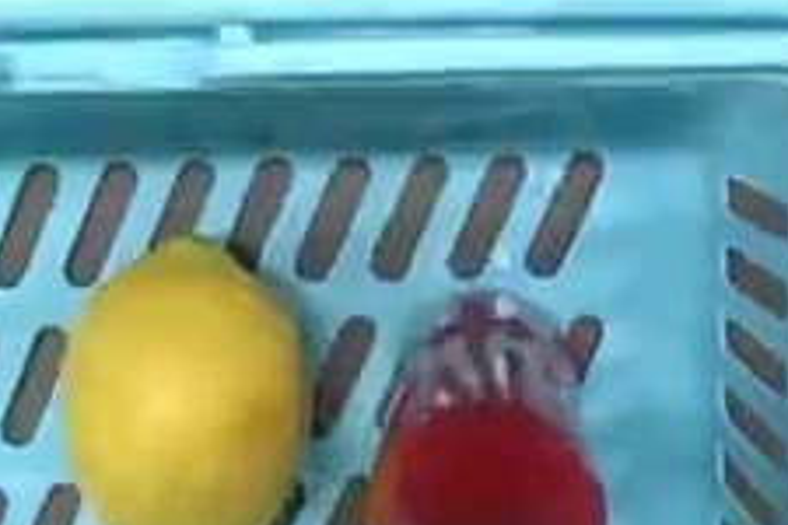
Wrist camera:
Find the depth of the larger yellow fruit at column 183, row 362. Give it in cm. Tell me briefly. Close to 33.7cm.
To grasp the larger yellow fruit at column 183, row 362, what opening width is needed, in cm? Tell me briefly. Something like 7.1cm.
